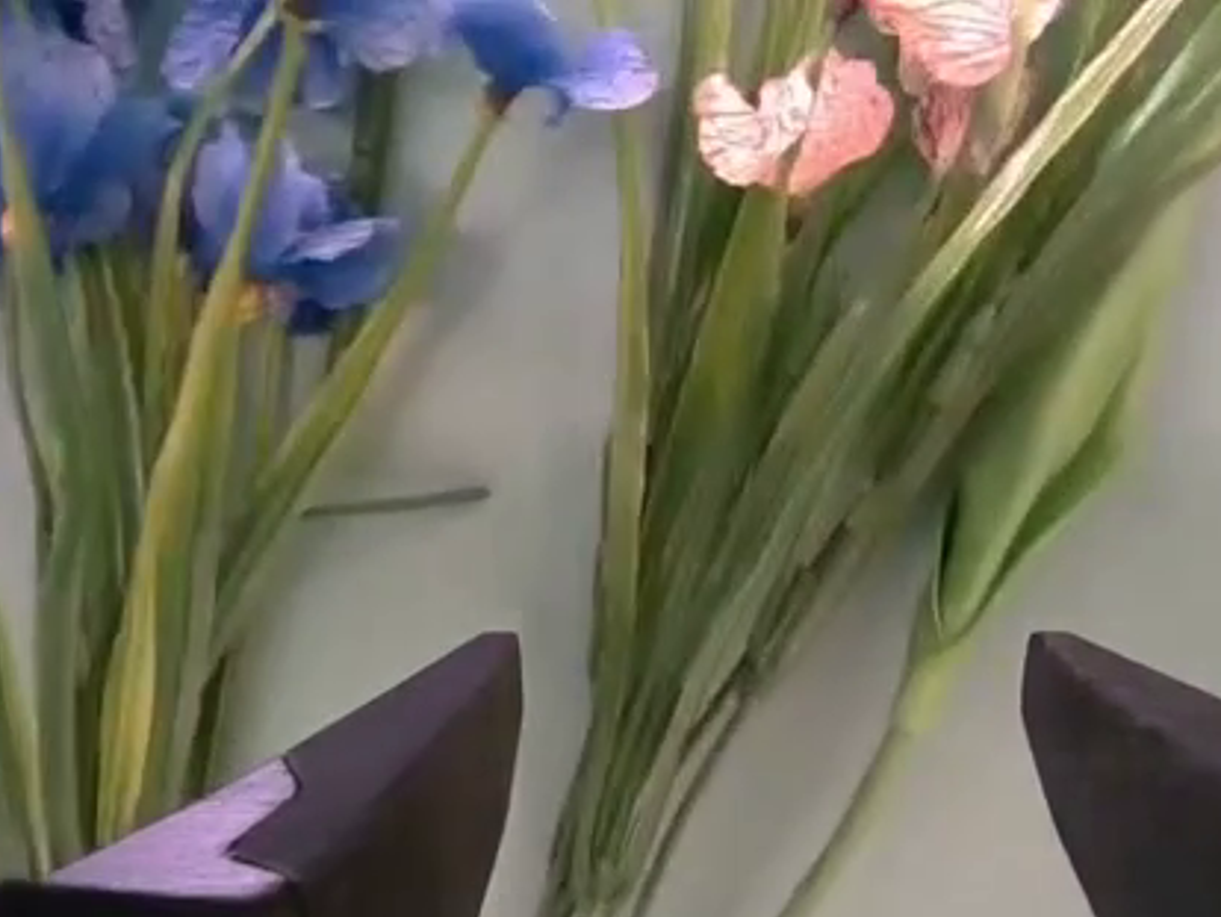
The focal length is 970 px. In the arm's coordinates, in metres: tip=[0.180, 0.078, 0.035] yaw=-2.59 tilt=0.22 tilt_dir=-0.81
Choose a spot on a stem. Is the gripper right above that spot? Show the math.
Stem: at (936, 664)
Spot straight below the gripper: (788, 610)
Offset right in the image ≈ 0.023 m
Offset up in the image ≈ -0.009 m
Image right, in the arm's axes = (cos(yaw), sin(yaw)) = (cos(-2.59), sin(-2.59)) = (-0.852, -0.524)
Image up, in the arm's axes = (-sin(yaw), cos(yaw)) = (0.524, -0.852)
Move = offset right · image right + offset up · image up = 0.023 · (-0.852, -0.524) + (-0.009) · (0.524, -0.852) = (-0.024, -0.004) m
Goal = tip + move = (0.180, 0.078) + (-0.024, -0.004) = (0.156, 0.074) m
Distance to move = √((-0.024)² + (-0.004)²) = 0.024 m
Lined up (within 0.02 m)? 0.024 ≥ 0.02, so no
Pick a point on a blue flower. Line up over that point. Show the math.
Blue flower: at (328, 252)
Spot straight below the gripper: (788, 610)
Offset right in the image ≈ -0.067 m
Offset up in the image ≈ 0.051 m
Image right, in the arm's axes = (cos(yaw), sin(yaw)) = (cos(-2.59), sin(-2.59)) = (-0.852, -0.524)
Image up, in the arm's axes = (-sin(yaw), cos(yaw)) = (0.524, -0.852)
Move = offset right · image right + offset up · image up = -0.067 · (-0.852, -0.524) + 0.051 · (0.524, -0.852) = (0.084, -0.008) m
Goal = tip + move = (0.180, 0.078) + (0.084, -0.008) = (0.264, 0.070) m
Distance to move = √(0.084² + (-0.008)²) = 0.084 m
Lined up before the move (within 0.02 m)? 0.084 ≥ 0.02, so no
